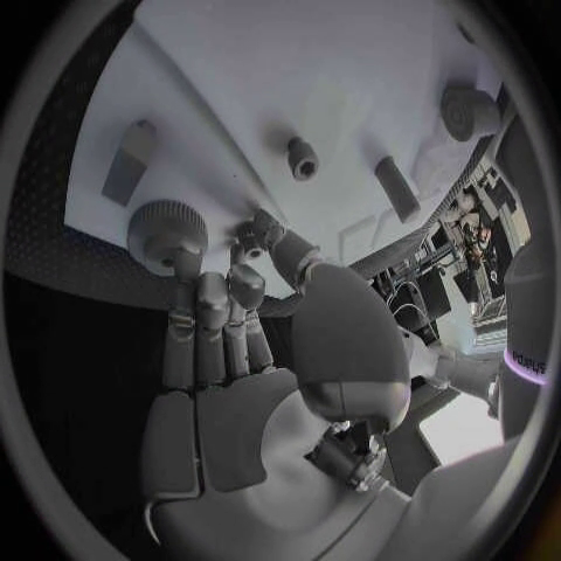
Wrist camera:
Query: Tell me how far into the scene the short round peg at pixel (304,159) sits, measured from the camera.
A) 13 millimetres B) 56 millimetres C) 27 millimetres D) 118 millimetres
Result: B
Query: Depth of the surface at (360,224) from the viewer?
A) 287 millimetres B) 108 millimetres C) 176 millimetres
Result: C
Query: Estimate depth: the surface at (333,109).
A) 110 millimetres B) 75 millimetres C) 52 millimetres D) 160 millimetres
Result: C
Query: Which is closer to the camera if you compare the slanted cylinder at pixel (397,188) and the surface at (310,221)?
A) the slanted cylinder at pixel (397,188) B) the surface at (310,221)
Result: A
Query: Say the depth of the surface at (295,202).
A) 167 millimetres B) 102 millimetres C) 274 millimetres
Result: B
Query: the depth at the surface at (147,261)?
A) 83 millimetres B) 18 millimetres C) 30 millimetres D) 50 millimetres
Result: A
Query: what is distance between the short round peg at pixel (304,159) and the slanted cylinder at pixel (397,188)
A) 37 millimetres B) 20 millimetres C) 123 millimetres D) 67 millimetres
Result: D
